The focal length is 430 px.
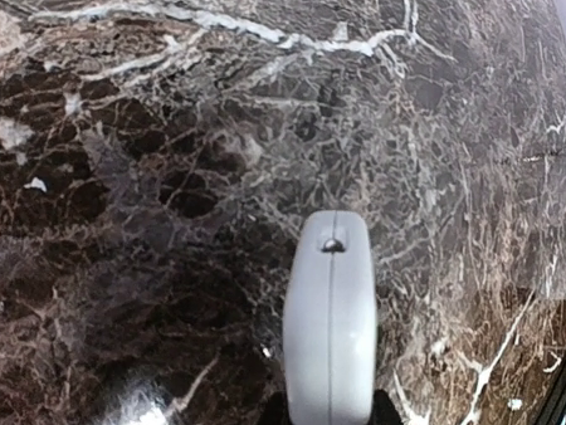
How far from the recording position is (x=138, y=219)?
0.410 feet

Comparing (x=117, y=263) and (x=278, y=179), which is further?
(x=278, y=179)

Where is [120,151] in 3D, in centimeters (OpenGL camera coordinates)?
(-4.9, 1.7, -12.2)

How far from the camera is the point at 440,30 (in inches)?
9.27

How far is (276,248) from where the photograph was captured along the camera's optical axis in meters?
0.155

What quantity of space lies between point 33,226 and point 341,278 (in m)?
0.084

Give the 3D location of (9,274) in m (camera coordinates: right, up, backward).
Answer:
(-0.074, -0.018, -0.101)

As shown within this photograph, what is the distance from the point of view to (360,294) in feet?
0.250

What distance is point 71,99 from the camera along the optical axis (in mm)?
113

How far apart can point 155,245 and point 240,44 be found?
7.7 cm

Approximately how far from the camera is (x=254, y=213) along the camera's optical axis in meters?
0.151

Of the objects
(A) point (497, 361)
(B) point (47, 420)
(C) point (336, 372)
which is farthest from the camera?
(A) point (497, 361)

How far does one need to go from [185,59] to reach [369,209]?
0.100m

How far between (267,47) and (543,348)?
34.4 cm

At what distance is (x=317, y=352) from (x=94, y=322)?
0.246 ft

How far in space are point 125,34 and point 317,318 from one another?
10.5 centimetres

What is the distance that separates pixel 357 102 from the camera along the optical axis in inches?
7.27

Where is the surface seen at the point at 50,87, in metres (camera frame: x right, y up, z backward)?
(-0.067, 0.034, -0.109)

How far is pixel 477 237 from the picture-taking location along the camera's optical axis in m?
0.245

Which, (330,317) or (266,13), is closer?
(330,317)

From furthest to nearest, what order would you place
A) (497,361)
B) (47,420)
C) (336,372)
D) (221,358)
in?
(497,361) > (221,358) > (47,420) > (336,372)

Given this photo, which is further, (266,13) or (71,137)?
(266,13)

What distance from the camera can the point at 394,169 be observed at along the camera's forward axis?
19.8cm
